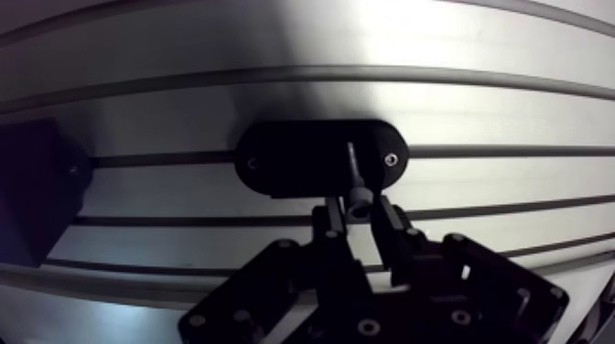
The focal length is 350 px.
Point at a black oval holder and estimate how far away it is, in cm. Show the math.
Location: (283, 160)
Edges: (234, 160), (408, 157)
Size in pixels = sqrt((408 - 234)^2 + (160 - 157)^2) = 174 px
Actual size: about 10.4 cm
Distance from the camera = focal length * actual size / size in pixels = 350 * 10.4 / 174 = 20.9 cm
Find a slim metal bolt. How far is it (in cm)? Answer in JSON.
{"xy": [353, 169], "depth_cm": 18.4}
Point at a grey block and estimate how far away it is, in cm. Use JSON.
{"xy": [27, 201], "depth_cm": 16.9}
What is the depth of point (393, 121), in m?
0.203
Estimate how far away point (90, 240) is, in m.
0.251
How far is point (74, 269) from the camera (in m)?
0.271
